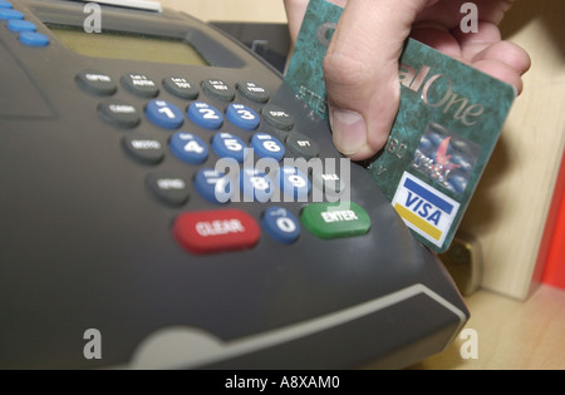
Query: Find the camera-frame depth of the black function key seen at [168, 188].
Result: 26.6 cm.
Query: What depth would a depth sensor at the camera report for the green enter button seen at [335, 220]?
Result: 28.5 cm.
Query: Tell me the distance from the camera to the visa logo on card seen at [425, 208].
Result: 30.3 cm.
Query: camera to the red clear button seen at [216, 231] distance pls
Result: 26.0 cm.
